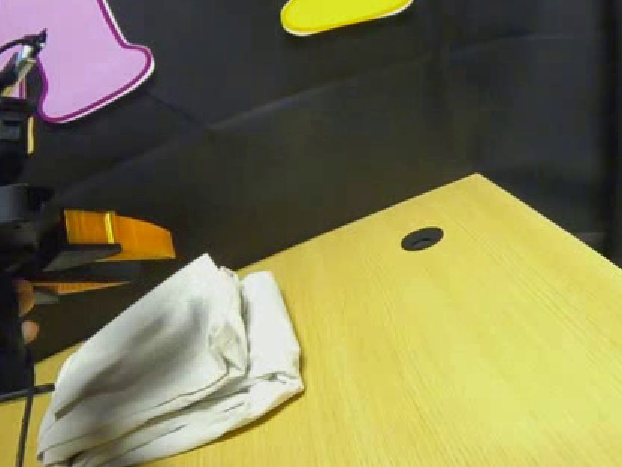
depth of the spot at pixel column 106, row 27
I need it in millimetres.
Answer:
Estimated at 505 mm.
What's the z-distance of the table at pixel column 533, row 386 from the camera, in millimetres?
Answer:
318 mm from the camera.
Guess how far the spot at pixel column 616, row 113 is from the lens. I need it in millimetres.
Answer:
571 mm.
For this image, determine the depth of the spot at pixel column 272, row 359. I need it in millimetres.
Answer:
It's 445 mm away.
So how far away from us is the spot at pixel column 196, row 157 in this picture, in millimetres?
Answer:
Roughly 625 mm from the viewpoint.
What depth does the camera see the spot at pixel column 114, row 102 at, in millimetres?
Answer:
Depth: 558 mm.
